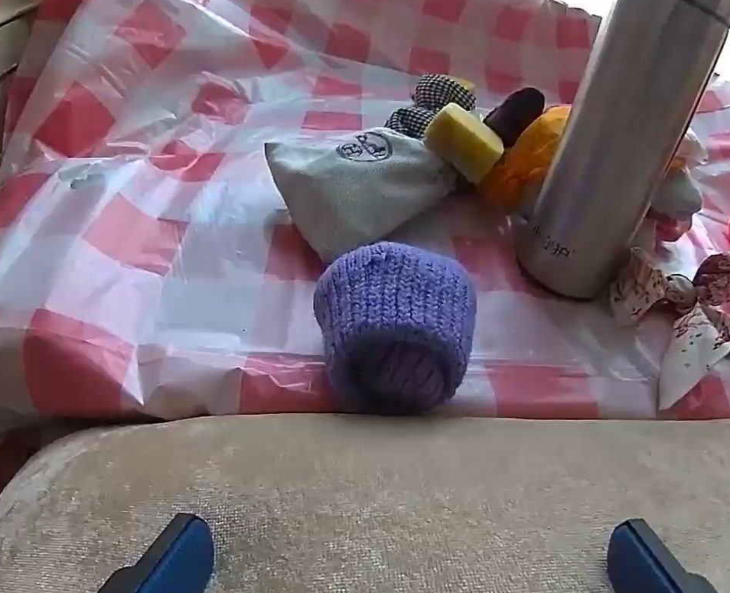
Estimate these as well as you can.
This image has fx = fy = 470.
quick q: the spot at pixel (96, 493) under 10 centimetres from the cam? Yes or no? No
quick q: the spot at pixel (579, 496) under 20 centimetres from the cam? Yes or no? Yes
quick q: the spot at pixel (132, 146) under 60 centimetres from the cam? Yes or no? Yes
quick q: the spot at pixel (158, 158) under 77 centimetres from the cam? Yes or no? Yes
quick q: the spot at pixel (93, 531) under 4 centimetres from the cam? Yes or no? No
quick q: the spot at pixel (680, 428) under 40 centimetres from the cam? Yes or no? Yes
